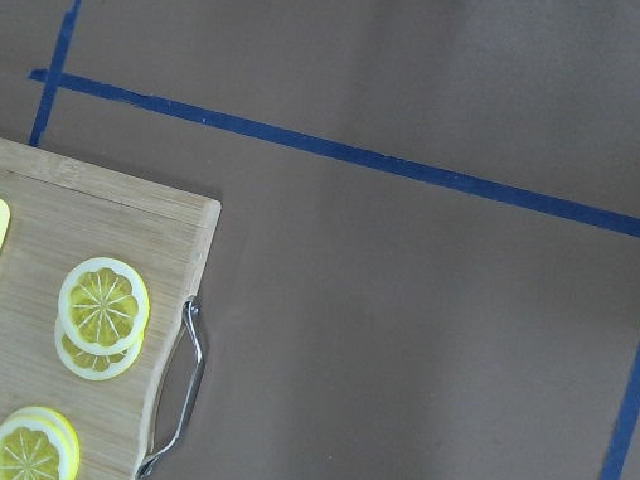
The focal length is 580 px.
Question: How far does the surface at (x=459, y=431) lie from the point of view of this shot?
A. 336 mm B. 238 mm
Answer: A

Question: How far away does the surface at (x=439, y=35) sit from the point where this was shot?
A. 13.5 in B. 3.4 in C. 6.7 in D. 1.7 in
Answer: A

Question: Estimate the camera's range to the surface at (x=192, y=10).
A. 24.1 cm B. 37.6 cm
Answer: B

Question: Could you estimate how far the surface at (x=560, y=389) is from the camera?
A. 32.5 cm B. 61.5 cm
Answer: A

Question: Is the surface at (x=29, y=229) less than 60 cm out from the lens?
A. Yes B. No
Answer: A

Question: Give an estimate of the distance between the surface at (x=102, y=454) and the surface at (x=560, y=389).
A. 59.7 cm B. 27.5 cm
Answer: B

